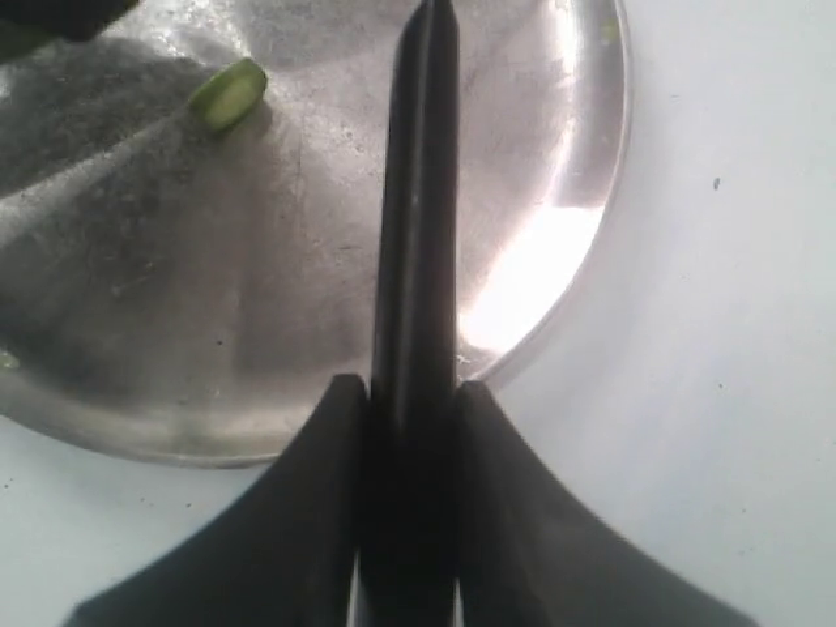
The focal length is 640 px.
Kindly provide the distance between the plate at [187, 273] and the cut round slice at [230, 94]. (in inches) 2.3 inches.
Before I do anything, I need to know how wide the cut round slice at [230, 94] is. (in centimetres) 1.5 centimetres.
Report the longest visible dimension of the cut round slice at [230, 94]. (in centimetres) 2.5 centimetres.
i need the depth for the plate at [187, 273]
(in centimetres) 20.6 centimetres.
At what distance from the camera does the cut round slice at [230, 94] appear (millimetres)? 201 millimetres.
